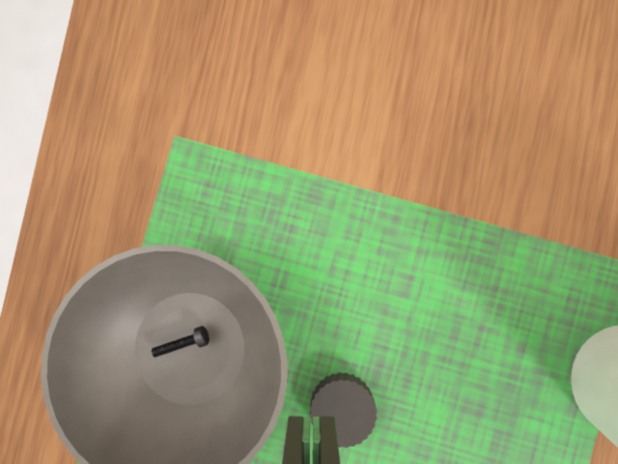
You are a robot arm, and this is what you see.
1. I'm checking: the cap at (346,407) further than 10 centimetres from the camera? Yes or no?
Yes.
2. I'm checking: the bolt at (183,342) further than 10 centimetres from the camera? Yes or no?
Yes.
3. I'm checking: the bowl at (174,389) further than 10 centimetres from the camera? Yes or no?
Yes.
